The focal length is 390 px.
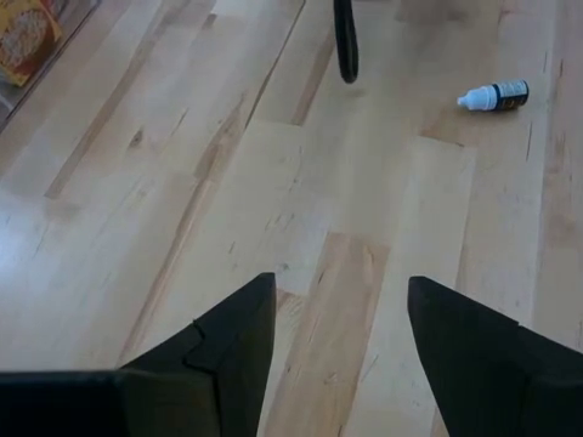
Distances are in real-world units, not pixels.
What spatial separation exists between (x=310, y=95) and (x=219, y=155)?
0.09m

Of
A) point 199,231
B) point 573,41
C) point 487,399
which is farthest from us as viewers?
point 573,41

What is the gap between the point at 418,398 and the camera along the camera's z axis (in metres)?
0.21

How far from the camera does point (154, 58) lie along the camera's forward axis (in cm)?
36.3

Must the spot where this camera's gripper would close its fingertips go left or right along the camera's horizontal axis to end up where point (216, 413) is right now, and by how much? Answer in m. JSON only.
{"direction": "left", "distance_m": 0.026}

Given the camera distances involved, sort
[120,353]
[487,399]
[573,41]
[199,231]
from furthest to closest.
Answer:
1. [573,41]
2. [199,231]
3. [120,353]
4. [487,399]

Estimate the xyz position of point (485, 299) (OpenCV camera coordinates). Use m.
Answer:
(0.118, 0.049, 0.233)

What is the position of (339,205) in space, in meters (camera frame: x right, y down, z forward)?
(0.033, -0.009, 0.274)

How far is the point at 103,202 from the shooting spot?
0.30 meters

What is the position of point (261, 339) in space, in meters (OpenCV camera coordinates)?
(-0.007, 0.027, 0.087)

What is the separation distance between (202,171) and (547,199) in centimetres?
24.5

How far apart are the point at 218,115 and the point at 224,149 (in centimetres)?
3.5

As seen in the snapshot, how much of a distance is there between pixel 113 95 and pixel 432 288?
341 mm

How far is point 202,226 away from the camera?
0.918ft

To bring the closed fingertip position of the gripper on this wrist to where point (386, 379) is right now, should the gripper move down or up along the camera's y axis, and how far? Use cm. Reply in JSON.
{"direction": "down", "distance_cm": 7.2}

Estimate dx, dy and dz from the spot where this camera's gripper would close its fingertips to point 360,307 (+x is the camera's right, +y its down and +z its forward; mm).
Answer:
(28, 35, 132)

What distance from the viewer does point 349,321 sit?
0.781ft

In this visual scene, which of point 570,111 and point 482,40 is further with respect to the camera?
point 482,40

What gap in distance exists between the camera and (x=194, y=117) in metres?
0.33

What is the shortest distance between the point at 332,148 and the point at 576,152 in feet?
0.57

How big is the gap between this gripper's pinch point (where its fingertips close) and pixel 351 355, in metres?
0.14

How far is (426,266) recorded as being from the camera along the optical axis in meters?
0.25

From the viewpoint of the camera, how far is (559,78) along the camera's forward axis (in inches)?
11.80

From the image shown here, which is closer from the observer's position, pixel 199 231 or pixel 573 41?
pixel 199 231

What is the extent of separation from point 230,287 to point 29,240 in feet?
0.52

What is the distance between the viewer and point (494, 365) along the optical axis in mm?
64

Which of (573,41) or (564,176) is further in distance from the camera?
(573,41)
